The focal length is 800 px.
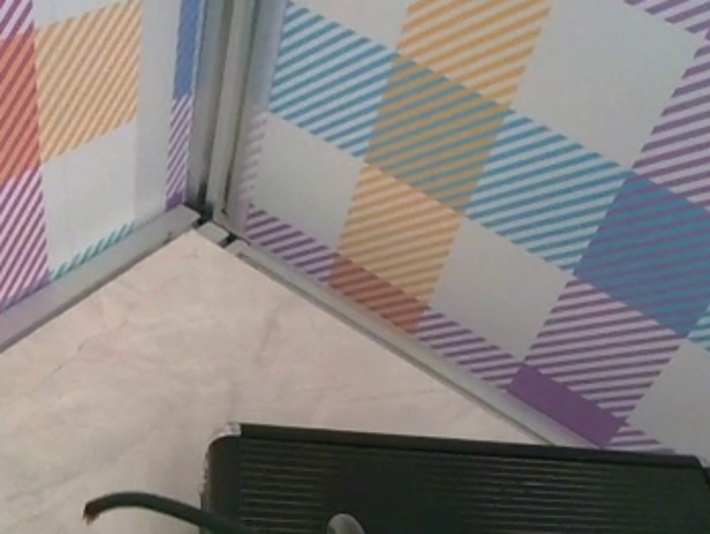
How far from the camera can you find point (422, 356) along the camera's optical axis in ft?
2.011

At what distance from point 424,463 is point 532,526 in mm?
63

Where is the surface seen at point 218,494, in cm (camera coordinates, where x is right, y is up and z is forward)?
(-6.5, -10.8, 36.9)

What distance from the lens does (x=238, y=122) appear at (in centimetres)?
63.1

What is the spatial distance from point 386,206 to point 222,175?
0.458 feet

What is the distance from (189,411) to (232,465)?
4.27 inches

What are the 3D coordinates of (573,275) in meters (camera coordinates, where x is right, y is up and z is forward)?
(0.153, -0.007, 0.562)

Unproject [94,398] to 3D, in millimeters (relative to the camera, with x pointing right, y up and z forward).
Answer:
(-156, -79, 471)

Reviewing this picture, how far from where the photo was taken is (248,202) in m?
0.686

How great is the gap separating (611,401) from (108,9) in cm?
43.5

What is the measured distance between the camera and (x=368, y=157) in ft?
1.990

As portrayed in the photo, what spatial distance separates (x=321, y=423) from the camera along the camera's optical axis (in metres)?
0.500

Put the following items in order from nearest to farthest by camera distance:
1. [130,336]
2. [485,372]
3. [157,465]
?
[157,465], [130,336], [485,372]

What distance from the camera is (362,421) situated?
51.0 cm

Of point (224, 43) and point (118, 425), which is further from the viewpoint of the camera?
point (224, 43)

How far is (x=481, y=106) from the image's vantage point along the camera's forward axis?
543 mm

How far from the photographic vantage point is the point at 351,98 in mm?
590

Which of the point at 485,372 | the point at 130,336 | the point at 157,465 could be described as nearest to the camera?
the point at 157,465

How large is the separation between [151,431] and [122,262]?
169 millimetres

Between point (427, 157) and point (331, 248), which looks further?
point (331, 248)

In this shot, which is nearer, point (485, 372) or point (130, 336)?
point (130, 336)

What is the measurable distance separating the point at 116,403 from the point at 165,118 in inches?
8.93

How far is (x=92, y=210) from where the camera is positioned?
0.572m
